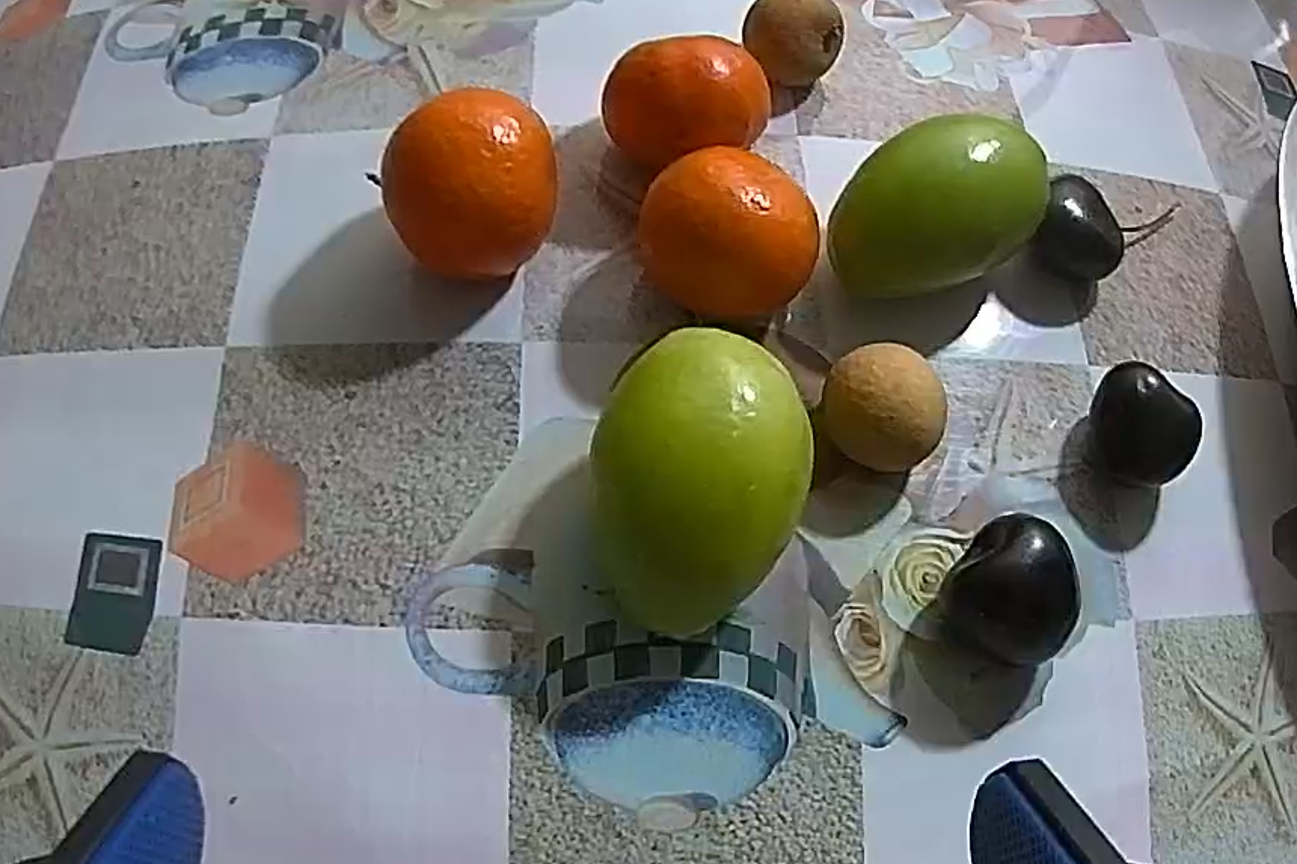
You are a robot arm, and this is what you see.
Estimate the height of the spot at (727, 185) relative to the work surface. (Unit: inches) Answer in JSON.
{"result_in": 1.2}
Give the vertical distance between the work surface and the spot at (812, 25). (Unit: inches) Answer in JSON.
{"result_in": 0.8}
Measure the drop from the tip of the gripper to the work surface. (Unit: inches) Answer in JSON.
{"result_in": 1.6}
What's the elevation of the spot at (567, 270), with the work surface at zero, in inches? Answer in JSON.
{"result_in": 0.0}
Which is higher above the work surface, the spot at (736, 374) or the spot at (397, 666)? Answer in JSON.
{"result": "spot at (736, 374)"}
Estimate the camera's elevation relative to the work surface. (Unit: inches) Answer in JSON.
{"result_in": 6.9}
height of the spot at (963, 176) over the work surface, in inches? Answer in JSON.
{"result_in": 1.2}
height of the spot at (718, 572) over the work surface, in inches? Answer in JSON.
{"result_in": 1.0}
